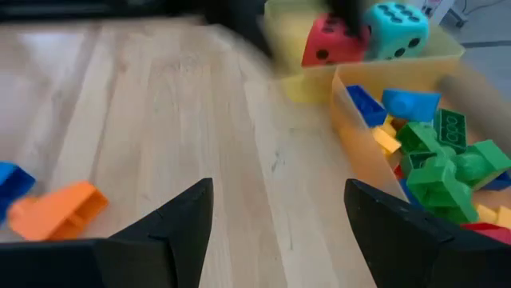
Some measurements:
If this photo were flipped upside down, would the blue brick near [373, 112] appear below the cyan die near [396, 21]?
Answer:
no
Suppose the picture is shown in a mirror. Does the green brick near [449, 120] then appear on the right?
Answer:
no
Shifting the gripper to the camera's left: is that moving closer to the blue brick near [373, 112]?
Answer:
no
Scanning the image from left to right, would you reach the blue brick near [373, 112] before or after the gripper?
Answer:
after
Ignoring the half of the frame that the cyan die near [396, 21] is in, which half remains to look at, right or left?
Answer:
left
